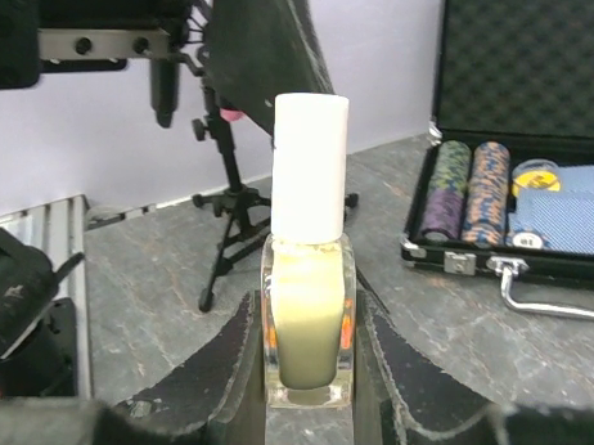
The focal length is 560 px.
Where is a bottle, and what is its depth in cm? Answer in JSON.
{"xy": [307, 261], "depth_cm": 11.9}
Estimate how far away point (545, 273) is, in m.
0.515
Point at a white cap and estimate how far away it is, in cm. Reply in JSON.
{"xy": [311, 113], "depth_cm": 11.3}
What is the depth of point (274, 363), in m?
0.119
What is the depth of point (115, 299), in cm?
57.8
